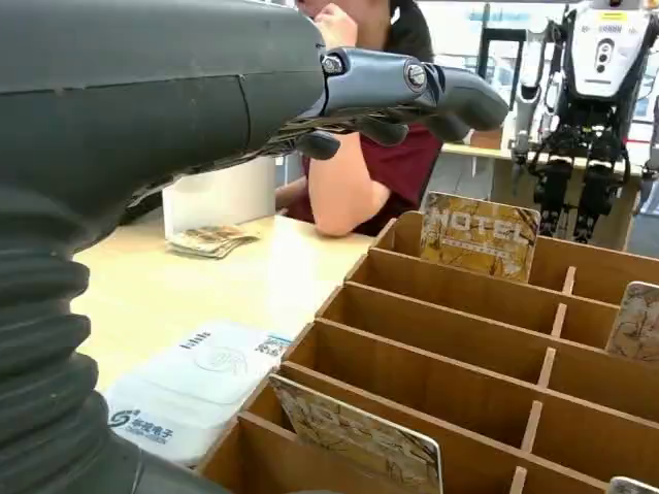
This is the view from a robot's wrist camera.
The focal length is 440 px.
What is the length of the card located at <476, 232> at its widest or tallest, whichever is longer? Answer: 5.9 centimeters
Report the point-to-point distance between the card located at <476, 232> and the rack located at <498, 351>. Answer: 6.2 centimeters
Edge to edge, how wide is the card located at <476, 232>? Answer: 3.8 centimeters
